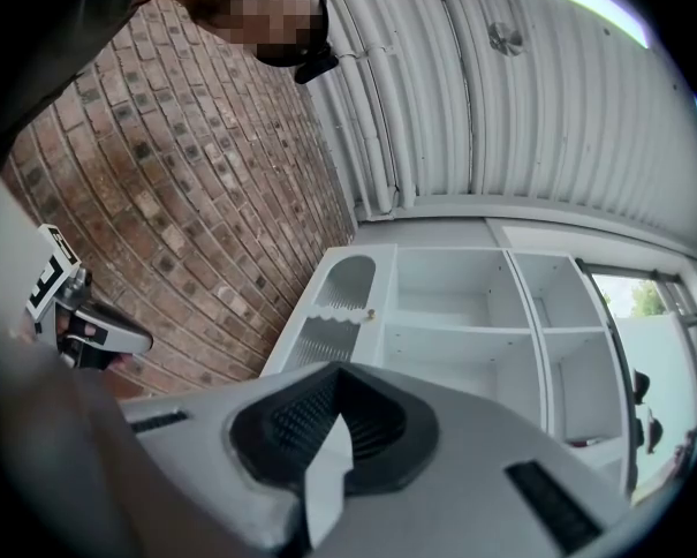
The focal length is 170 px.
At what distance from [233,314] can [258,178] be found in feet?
1.540

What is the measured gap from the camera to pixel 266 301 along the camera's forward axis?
1.986 feet

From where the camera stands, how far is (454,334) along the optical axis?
38.8cm

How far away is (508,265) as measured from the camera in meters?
0.443

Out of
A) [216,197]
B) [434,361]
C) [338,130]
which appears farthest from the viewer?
[338,130]

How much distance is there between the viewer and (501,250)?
0.485 meters

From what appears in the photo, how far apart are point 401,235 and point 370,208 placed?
0.320 metres

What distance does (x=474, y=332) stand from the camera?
359mm

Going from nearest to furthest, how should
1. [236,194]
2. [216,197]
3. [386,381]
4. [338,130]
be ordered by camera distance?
[386,381] → [216,197] → [236,194] → [338,130]

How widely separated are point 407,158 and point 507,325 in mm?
954

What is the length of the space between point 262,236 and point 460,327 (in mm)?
667

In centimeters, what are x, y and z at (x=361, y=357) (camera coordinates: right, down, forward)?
(3.0, 19.1, 40.0)

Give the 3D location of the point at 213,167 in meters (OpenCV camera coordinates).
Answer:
(-0.385, -0.317, 0.373)

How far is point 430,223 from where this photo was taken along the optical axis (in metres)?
1.267

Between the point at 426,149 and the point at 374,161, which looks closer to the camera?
the point at 374,161

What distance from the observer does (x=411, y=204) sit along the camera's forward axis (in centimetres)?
105.0

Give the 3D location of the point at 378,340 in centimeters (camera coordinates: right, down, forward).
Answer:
(7.5, 15.5, 42.1)

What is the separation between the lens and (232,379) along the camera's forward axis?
459 mm

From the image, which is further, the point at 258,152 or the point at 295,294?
the point at 295,294

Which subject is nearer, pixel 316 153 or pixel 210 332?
pixel 210 332

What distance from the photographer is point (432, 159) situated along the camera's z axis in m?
1.098

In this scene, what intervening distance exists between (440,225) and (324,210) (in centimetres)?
89.0

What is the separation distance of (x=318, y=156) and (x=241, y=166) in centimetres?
53.8
